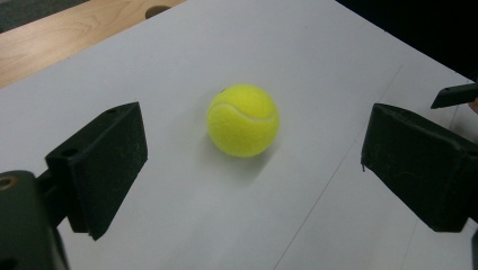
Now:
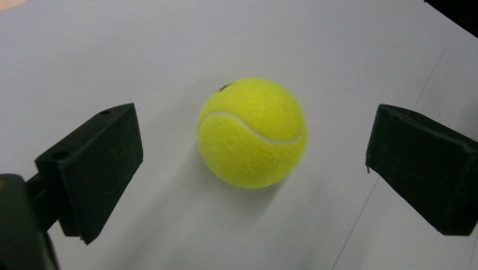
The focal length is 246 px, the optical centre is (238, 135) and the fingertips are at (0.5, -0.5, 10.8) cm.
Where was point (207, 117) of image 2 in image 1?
[213, 108]
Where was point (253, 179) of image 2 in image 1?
[243, 145]
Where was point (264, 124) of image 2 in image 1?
[247, 108]
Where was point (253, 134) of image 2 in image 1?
[240, 114]
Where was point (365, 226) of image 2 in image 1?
[333, 191]
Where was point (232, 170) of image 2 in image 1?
[229, 139]
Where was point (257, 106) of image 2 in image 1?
[243, 98]
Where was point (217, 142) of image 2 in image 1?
[218, 121]
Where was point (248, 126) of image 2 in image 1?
[237, 110]
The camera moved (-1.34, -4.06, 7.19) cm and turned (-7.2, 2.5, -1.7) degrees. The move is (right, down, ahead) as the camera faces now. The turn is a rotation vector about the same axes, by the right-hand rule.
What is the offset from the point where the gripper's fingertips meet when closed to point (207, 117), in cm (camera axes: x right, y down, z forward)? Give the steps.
Match in image 1: (213, 108)
Lens distortion: small
With the camera's turn undone = (213, 108) rotated by (7.2, -2.5, 1.7) degrees = (203, 75)
Disparity in y = 75 - 117 = -42 px
Pixels from centre = 75 - 135 = -60 px
Depth = (focal length × move down - pixels from centre × move ahead) / disparity = (246 × (-4.06) - (-60) × 7.19) / (-42) = (-998.76 - (-431.4)) / (-42) = -567.36 / (-42) = 13.5 cm
Right of the camera = (x - centre x) × depth / focal length = (207 - 238) × 13.5 / 246 = -1.7 cm
Down from the camera = (y - centre y) × depth / focal length = (117 - 135) × 13.5 / 246 = -1.0 cm
From the fingertips = (right, down, depth) - fingertips = (-1.7, -1.0, 13.5) - (0.5, -0.5, 10.8) = (-2.2, -0.5, 2.7) cm
Between the fingers? no
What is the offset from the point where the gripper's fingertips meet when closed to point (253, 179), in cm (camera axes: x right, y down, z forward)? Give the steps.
Match in image 1: (243, 145)
Lens distortion: small
With the camera's turn undone = (243, 145) rotated by (7.2, -2.5, 1.7) degrees = (232, 114)
Disparity in y = 114 - 179 = -65 px
Pixels from centre = 114 - 135 = -21 px
Depth = (focal length × move down - pixels from centre × move ahead) / disparity = (246 × (-4.06) - (-21) × 7.19) / (-65) = (-998.76 - (-150.99)) / (-65) = -847.77 / (-65) = 13.0 cm
Right of the camera = (x - centre x) × depth / focal length = (253 - 238) × 13.0 / 246 = 0.8 cm
Down from the camera = (y - centre y) × depth / focal length = (179 - 135) × 13.0 / 246 = 2.3 cm
From the fingertips = (right, down, depth) - fingertips = (0.8, 2.3, 13.0) - (0.5, -0.5, 10.8) = (0.3, 2.8, 2.2) cm
Between the fingers? no
